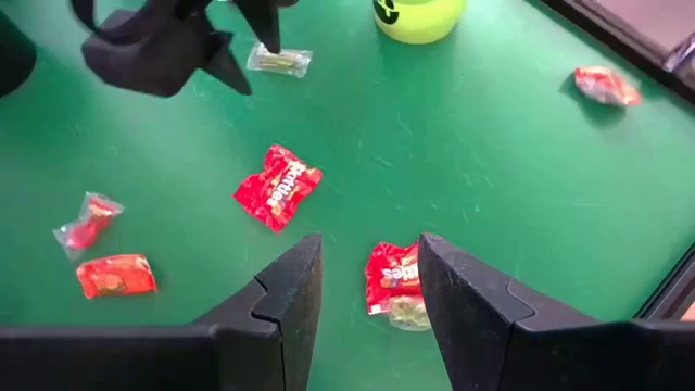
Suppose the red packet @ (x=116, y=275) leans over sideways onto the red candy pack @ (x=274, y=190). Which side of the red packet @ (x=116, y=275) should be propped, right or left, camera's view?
right
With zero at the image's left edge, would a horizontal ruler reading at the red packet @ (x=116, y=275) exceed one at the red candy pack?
no
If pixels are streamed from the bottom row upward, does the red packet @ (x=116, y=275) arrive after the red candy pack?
no
